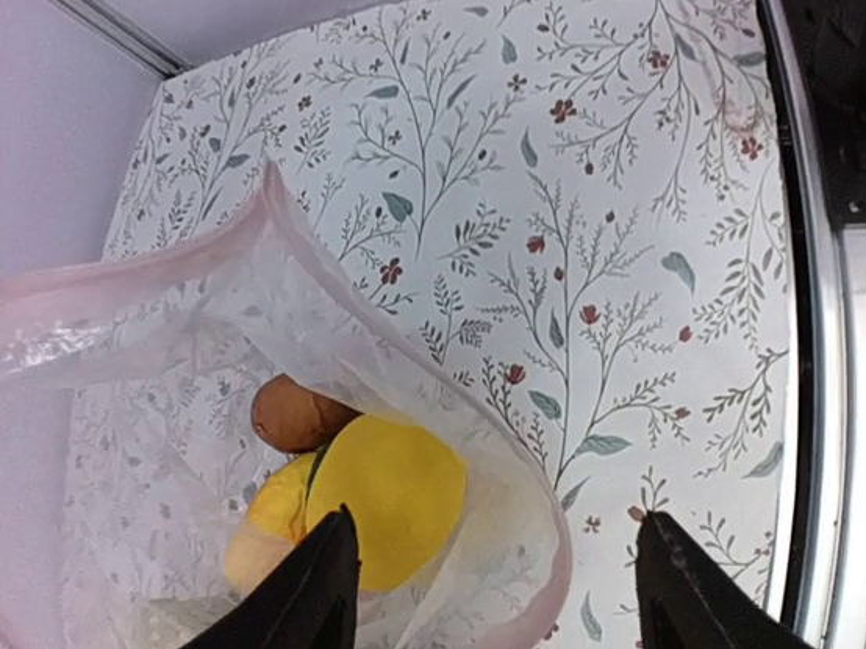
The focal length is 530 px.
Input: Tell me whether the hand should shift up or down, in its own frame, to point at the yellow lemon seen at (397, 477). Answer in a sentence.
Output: The gripper should go down.
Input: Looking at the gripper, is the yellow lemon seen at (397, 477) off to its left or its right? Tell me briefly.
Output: Hmm, left.
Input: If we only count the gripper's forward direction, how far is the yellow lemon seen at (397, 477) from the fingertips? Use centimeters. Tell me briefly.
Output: 9.4 cm in the pointing direction.
